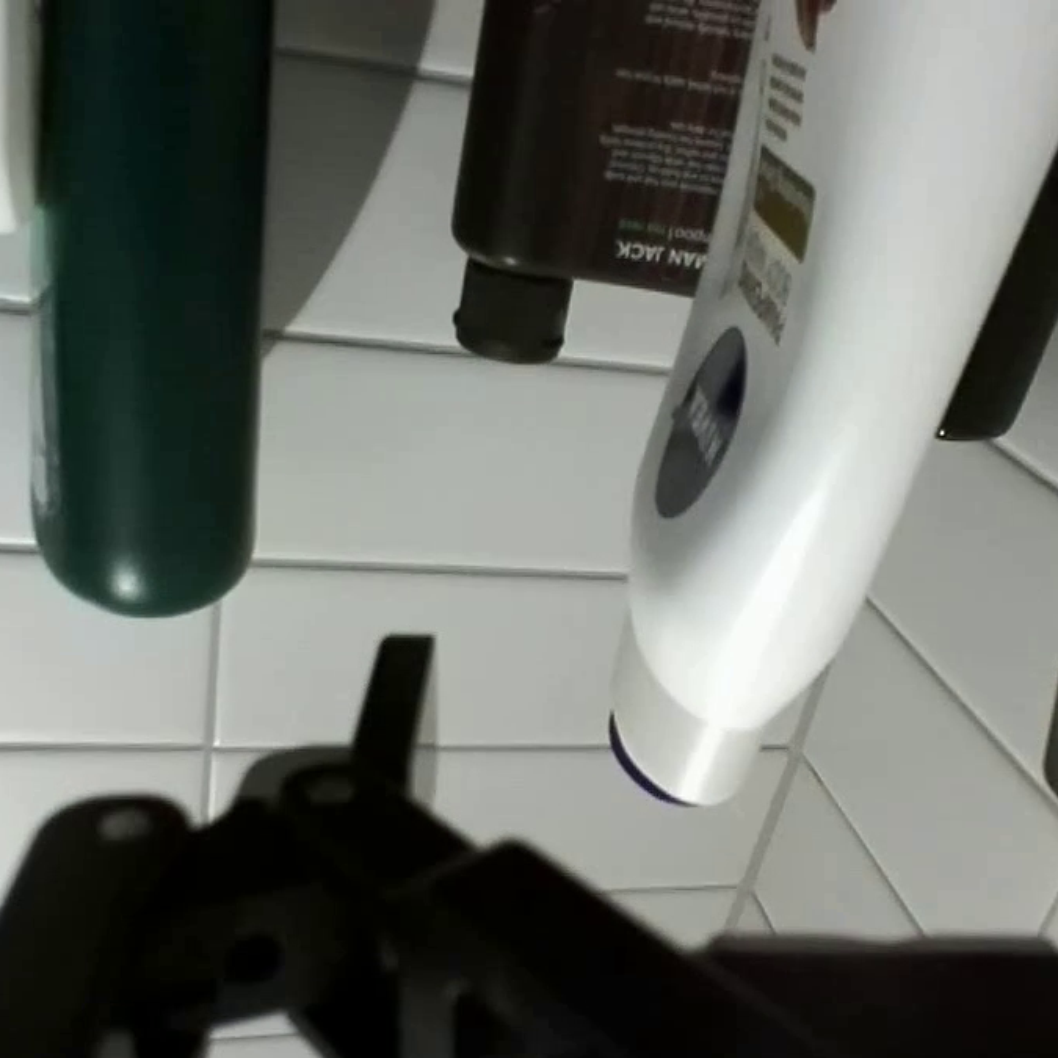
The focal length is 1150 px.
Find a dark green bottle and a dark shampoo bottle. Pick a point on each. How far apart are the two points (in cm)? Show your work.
Dark green bottle: at (155, 65), depth ≈ 20.7 cm
Dark shampoo bottle: at (608, 76), depth ≈ 23.6 cm
Offset across the image ≈ 8.4 cm
Depth offset = 23.6 - 20.7 = 2.9 cm
Straight-line distance = √(offset across the image² + depth offset²) = √(8.4² + 2.9²) = 8.9 cm
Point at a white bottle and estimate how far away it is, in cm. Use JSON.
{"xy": [908, 91], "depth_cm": 16.2}
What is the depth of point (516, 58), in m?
0.24
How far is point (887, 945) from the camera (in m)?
0.10
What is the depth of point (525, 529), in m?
0.36
